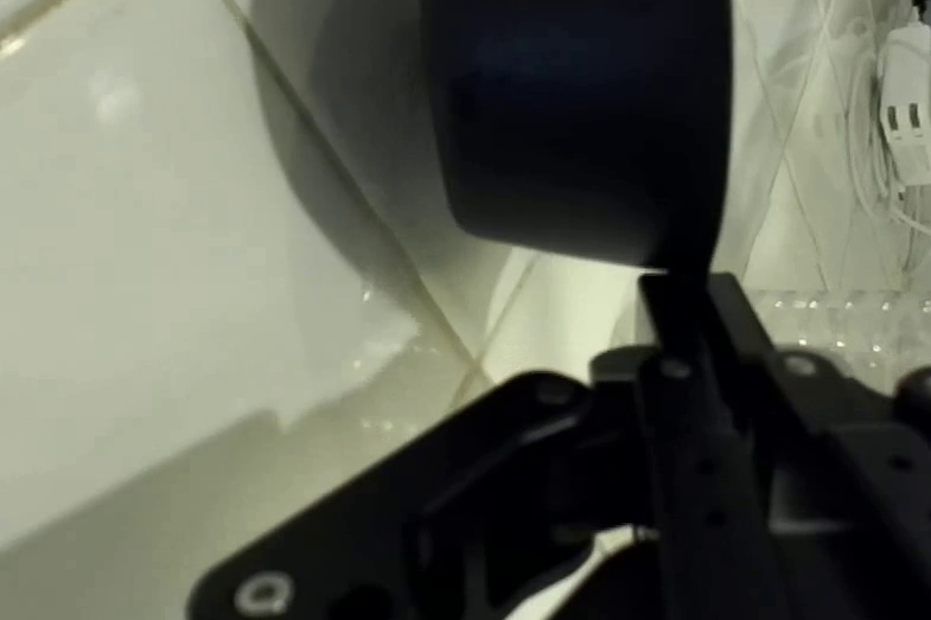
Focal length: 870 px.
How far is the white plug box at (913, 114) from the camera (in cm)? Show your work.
Physical size ≈ 11.3 cm
Edges: (911, 185), (916, 23)
Size in pixels = sqrt((916 - 911)^2 + (185 - 23)^2) = 162 px
Distance = focal length * physical size / size in pixels = 870 * 11.3 / 162 = 60.7 cm
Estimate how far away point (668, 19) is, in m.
0.12
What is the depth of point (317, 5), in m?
0.17
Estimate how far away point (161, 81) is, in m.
0.14
